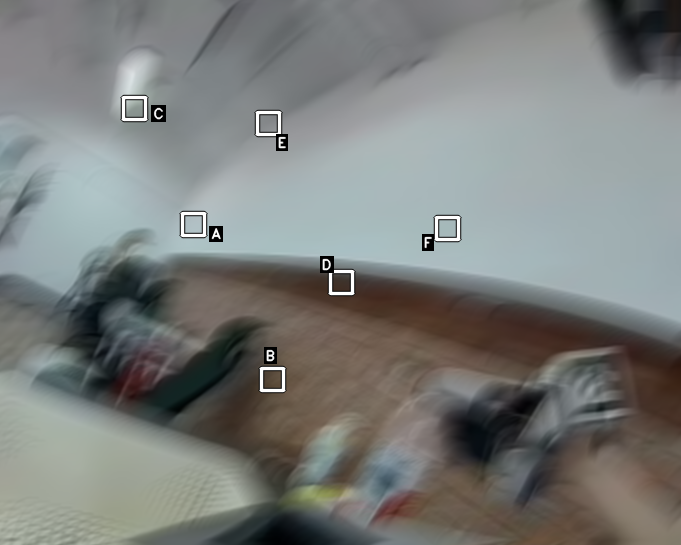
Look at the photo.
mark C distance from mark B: 4.1 meters
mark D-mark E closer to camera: mark D
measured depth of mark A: 3.3 meters
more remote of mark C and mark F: mark C
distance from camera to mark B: 1.2 meters
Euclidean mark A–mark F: 3.1 meters
